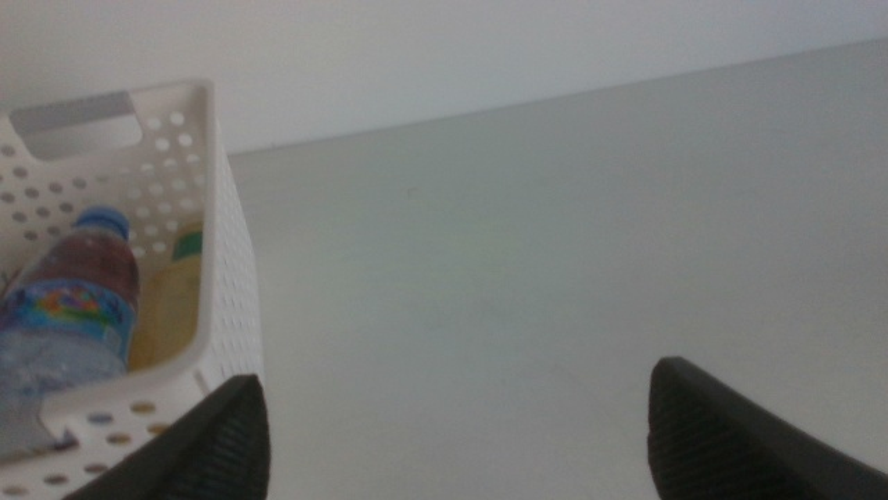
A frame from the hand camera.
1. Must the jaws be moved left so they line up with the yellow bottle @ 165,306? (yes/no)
Yes
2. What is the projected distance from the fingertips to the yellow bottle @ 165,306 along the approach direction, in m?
Approximately 0.257m
